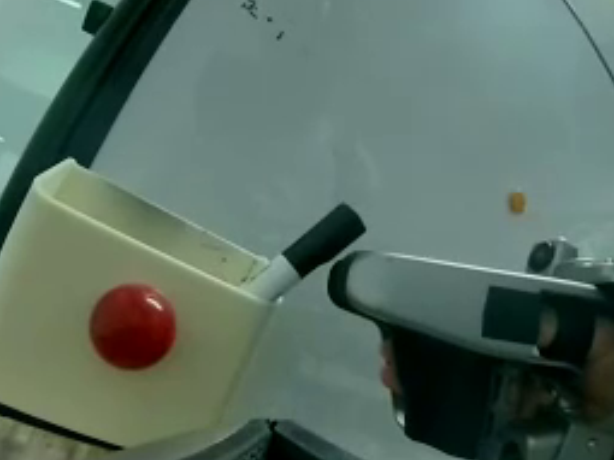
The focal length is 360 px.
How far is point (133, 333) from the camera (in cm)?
11.8
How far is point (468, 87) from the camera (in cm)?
38.0
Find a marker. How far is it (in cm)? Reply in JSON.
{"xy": [311, 242], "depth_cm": 17.0}
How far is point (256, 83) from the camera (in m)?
0.273
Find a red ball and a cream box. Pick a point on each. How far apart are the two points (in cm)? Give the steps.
Red ball: at (131, 323), depth ≈ 11.9 cm
Cream box: at (39, 299), depth ≈ 12.3 cm
Gap in the image plane ≈ 4.0 cm
Depth gap = 12.3 − 11.9 = 0.4 cm
Distance = √(gap in the image plane² + depth gap²) = √(4.0² + 0.4²) = 4.0 cm
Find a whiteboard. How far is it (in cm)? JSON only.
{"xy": [461, 42], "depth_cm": 37.9}
